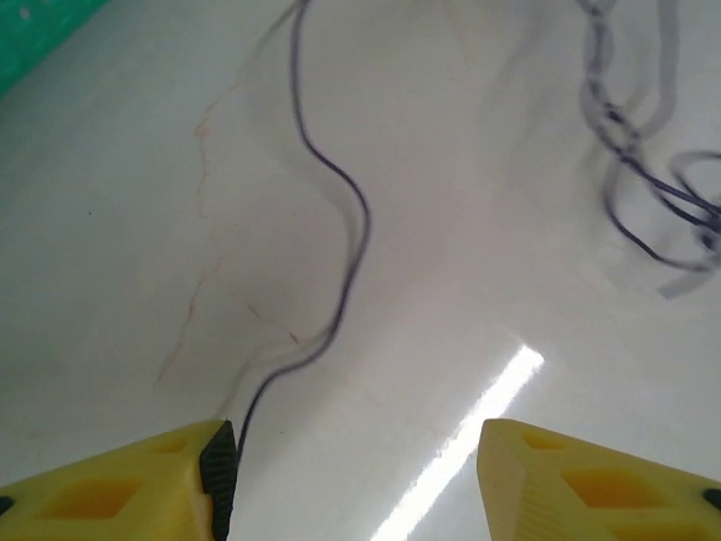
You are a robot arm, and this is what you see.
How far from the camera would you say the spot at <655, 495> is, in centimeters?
6.5 cm
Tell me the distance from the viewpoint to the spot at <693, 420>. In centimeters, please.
18.9 cm
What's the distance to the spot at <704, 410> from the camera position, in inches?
7.5 in
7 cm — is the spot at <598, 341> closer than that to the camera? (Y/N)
N
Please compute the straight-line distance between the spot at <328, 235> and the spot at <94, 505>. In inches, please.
4.4 in
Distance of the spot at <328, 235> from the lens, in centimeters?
16.7 cm
